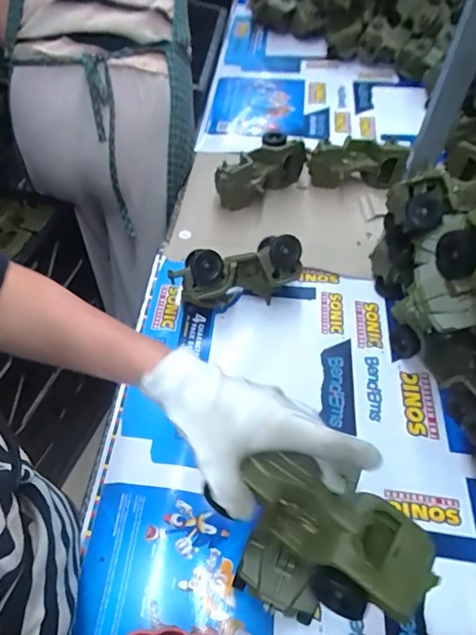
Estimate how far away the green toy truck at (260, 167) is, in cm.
84.1
